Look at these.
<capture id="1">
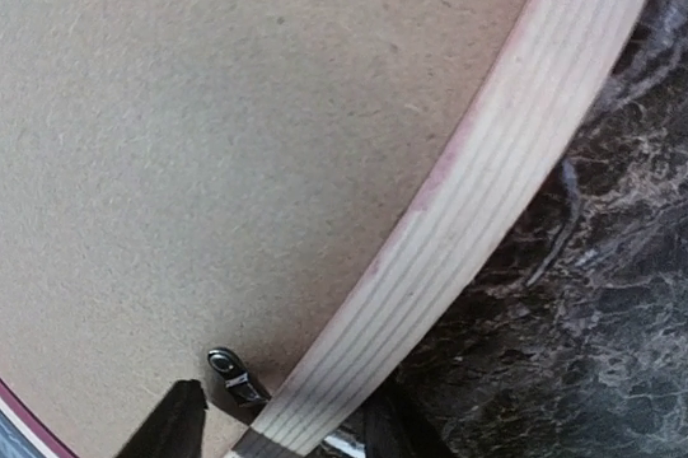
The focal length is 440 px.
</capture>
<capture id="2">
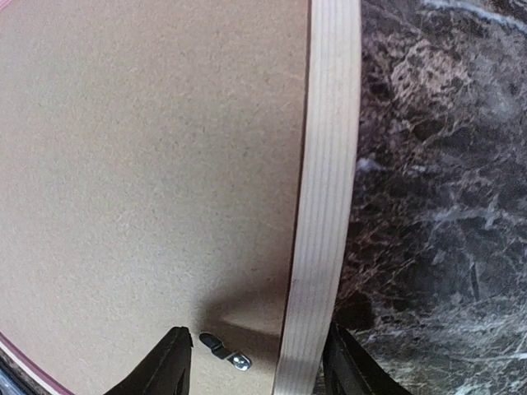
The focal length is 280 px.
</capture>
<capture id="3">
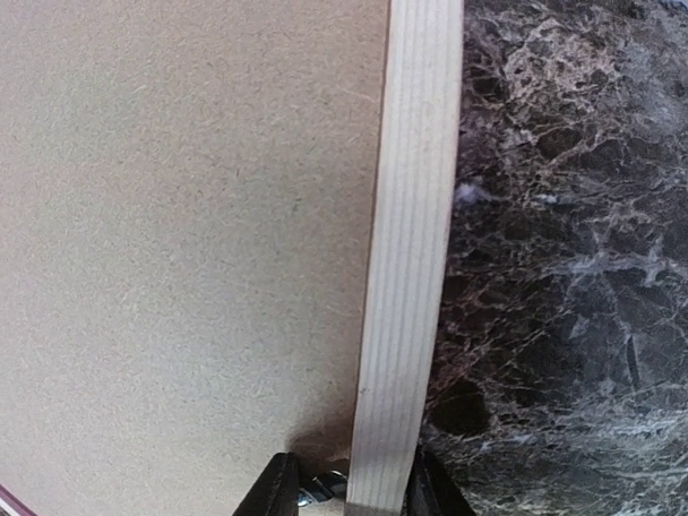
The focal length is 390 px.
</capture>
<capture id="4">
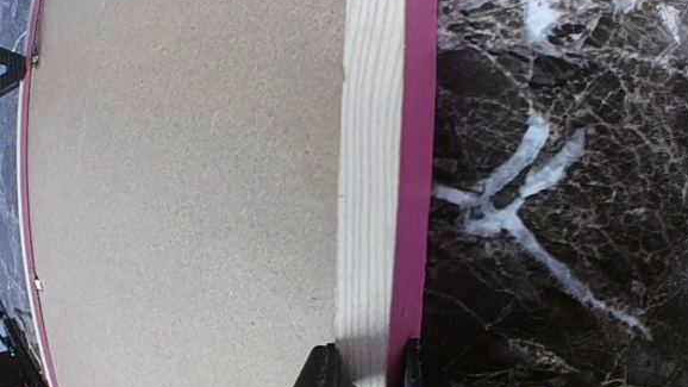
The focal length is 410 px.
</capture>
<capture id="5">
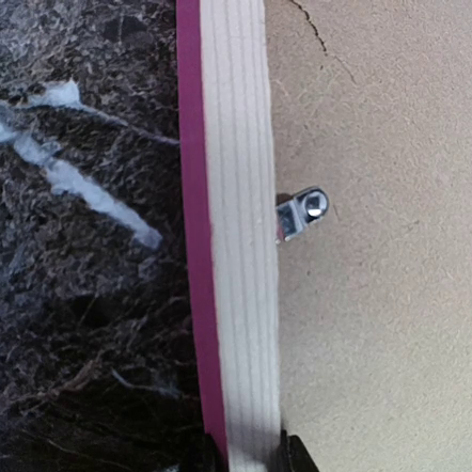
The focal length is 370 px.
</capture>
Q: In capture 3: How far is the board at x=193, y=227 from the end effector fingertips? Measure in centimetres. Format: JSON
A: {"estimate_cm": 7.5}
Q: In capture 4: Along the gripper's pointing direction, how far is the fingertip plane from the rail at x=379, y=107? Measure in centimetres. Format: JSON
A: {"estimate_cm": 1.6}
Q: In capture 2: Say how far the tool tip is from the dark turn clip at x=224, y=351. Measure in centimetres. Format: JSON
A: {"estimate_cm": 2.5}
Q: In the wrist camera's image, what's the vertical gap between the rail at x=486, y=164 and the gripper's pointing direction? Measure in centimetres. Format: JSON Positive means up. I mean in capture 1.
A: {"up_cm": 6.4}
